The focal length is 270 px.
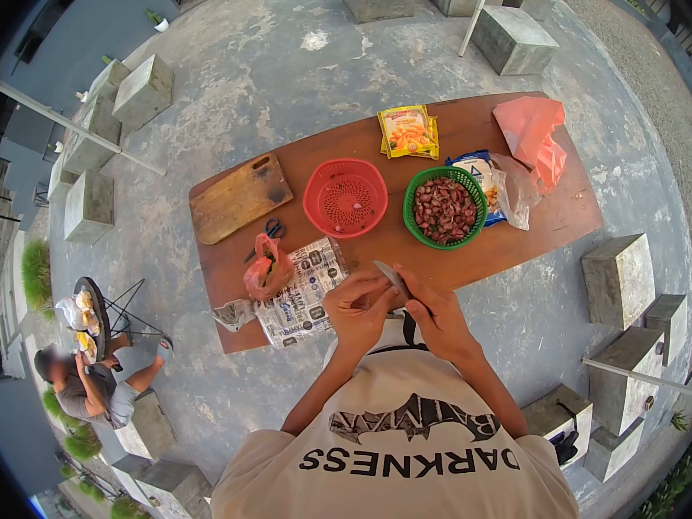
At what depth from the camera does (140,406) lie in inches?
54.78

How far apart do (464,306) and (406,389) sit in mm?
1254

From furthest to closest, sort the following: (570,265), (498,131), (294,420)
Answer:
(570,265) → (498,131) → (294,420)

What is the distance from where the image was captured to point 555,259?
1361 millimetres

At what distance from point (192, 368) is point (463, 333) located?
1983 mm

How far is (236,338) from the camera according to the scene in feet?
2.623

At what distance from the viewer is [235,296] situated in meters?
0.799

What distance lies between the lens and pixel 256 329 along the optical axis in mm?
785

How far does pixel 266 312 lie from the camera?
0.750 meters

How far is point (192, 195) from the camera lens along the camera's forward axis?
32.22 inches

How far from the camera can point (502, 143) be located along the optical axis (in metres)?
0.720

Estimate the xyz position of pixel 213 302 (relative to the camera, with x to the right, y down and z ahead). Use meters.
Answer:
(-0.451, 0.147, 0.816)

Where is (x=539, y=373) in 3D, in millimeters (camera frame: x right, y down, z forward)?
(1314, 795, 1336)

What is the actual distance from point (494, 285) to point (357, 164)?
45.63 inches

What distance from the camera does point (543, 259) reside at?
1.380 metres

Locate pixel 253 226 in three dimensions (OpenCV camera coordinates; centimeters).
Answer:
(-29.9, -10.6, 82.2)

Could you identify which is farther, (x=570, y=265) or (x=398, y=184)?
(x=570, y=265)

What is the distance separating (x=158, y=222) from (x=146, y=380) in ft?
3.974

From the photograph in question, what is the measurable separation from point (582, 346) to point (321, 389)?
210.2cm

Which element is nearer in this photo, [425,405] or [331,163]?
[425,405]

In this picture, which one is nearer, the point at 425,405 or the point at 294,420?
the point at 425,405

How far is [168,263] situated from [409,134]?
180.8 centimetres

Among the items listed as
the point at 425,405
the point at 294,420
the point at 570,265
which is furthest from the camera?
the point at 570,265
